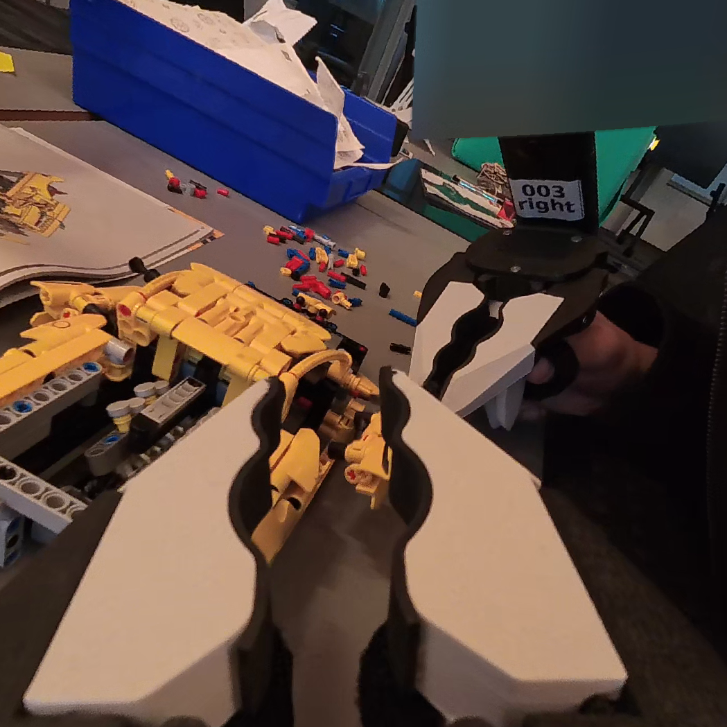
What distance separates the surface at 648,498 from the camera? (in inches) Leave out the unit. 13.6
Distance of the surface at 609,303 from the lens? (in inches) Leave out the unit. 15.0
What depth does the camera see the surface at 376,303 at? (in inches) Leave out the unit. 18.8
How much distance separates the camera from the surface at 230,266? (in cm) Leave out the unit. 42.3
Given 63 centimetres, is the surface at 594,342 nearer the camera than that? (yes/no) Yes.
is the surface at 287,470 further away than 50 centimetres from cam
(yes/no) No.
